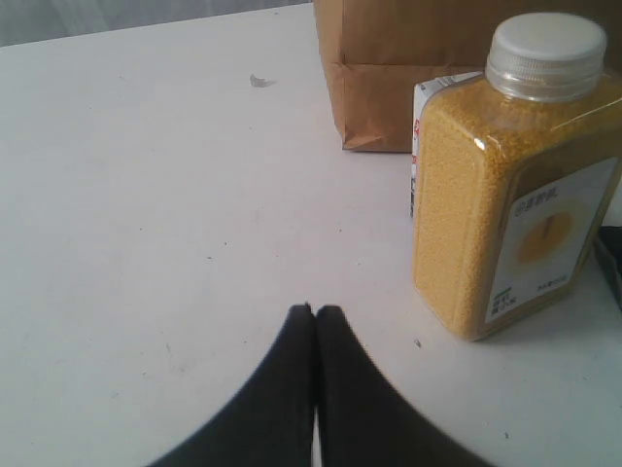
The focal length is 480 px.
Straight-line distance, the yellow-grain bottle at 505,186 to the spot at pixel 306,364?
Answer: 4.3 inches.
Is it the spot at pixel 59,134 or the yellow-grain bottle at 505,186 that's closer to the camera?
Answer: The yellow-grain bottle at 505,186.
Range to the spot at pixel 306,364?
Answer: 3.4 inches.
In this photo, does the spot at pixel 68,154 lie less than 10 inches from the point the shot was taken from? Write 1 for yes and 0 for no.
Answer: 0
How far off is the spot at pixel 604,206 from whoever took this picture?
Answer: 7.9 inches.
I'd like the distance from the camera to the spot at pixel 294,373.
Answer: 3.3 inches.
distance from camera to the spot at pixel 562,227?
Answer: 7.7 inches.
The spot at pixel 289,61 is how far from the camera?
Answer: 19.9 inches.
